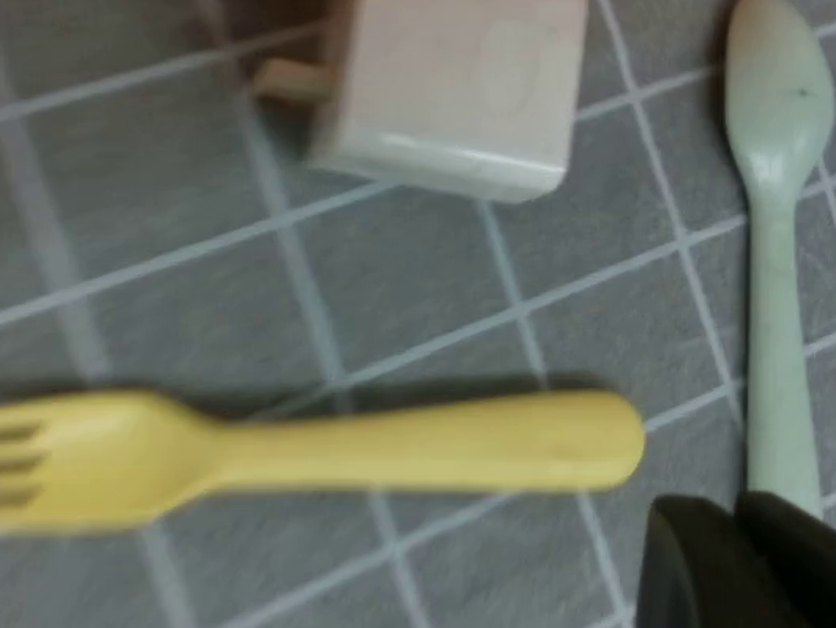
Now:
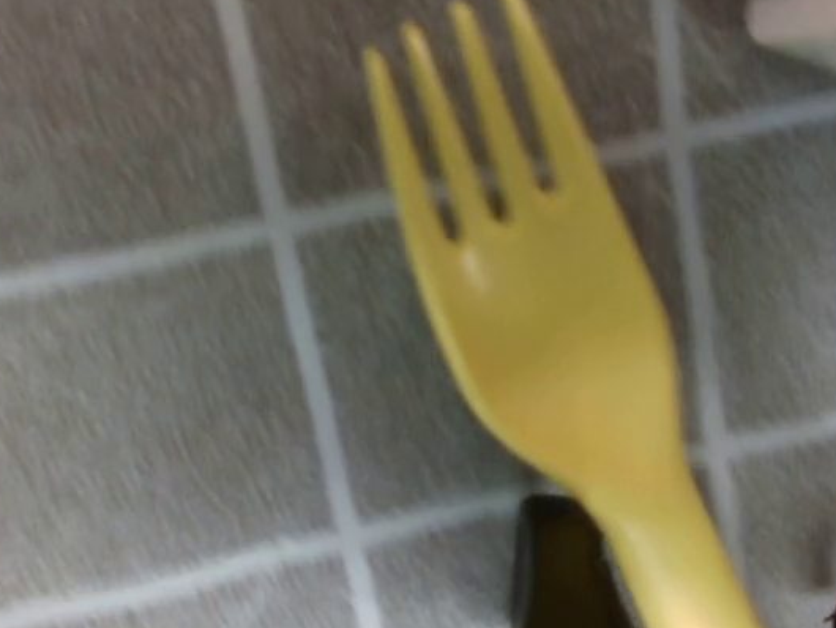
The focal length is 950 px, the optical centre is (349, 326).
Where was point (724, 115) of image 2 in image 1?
[305, 210]
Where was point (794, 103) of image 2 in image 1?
[341, 199]
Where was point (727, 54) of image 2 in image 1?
[298, 177]
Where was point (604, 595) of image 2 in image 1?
on the gripper
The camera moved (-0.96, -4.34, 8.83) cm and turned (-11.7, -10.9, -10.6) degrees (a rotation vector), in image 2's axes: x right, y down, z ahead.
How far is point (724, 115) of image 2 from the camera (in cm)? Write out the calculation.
Same point in image 1: (305, 210)
Lens distortion: small
Without the rotation = (305, 210) rotated by (11.7, 10.9, 10.6) degrees = (531, 14)
Shift in x = 531 - 724 = -193 px
Pixels from centre = 531 - 349 = 182 px
Depth = (focal length * move right - pixels from centre * move ahead) / shift = (950 * (-0.96) - 182 * 8.83) / (-193) = (-912 - 1607.06) / (-193) = -2519.06 / (-193) = 13.1 cm
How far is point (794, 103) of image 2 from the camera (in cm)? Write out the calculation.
Same point in image 1: (341, 199)
Lens distortion: small
Without the rotation = (341, 199) rotated by (11.7, 10.9, 10.6) degrees = (572, 7)
Shift in x = 572 - 794 = -222 px
Pixels from centre = 572 - 349 = 223 px
Depth = (focal length * move right - pixels from centre * move ahead) / shift = (950 * (-0.96) - 223 * 8.83) / (-222) = (-912 - 1969.09) / (-222) = -2881.09 / (-222) = 13.0 cm
